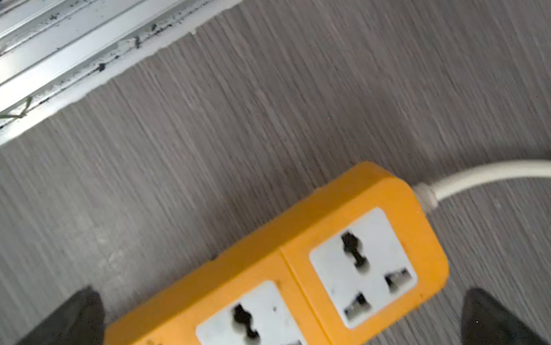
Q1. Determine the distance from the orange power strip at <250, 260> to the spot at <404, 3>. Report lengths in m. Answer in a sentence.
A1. I get 0.125 m.

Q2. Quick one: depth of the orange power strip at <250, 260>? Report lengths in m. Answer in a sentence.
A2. The depth is 0.140 m.

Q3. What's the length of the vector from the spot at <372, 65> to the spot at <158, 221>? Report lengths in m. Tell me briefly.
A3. Approximately 0.114 m.

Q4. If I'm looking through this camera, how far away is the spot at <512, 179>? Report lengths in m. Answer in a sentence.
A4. I'd say 0.181 m.

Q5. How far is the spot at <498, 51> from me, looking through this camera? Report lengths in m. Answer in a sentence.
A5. It's roughly 0.171 m from the lens.

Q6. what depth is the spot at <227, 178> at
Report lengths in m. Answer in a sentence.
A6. I'd estimate 0.164 m.

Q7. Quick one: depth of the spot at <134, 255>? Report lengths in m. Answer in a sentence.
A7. The depth is 0.163 m.

